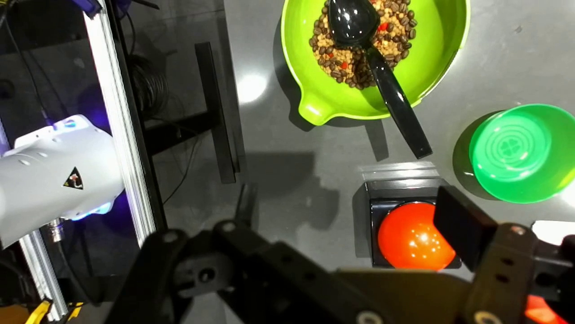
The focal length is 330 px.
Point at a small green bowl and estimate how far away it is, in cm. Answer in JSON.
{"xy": [516, 153], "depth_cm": 42.3}
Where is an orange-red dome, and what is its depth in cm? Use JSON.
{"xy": [415, 236], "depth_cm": 36.5}
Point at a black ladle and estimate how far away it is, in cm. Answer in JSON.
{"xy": [395, 101], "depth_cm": 34.6}
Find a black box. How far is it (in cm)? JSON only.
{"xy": [375, 215], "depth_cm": 39.8}
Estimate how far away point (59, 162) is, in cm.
48.0
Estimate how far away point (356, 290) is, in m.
0.079
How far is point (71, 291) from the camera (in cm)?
69.7
